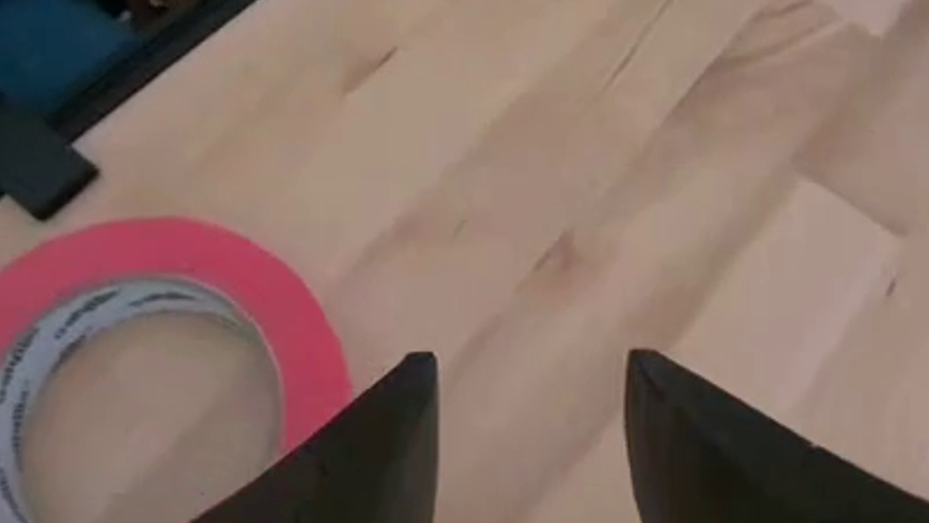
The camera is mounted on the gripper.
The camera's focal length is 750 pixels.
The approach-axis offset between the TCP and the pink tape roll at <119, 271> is 10.1 cm.
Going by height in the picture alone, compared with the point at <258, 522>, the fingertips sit higher.
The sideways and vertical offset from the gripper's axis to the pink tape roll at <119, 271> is 10.9 cm to the left and 2.3 cm down.
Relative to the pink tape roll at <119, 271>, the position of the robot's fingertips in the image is lower.
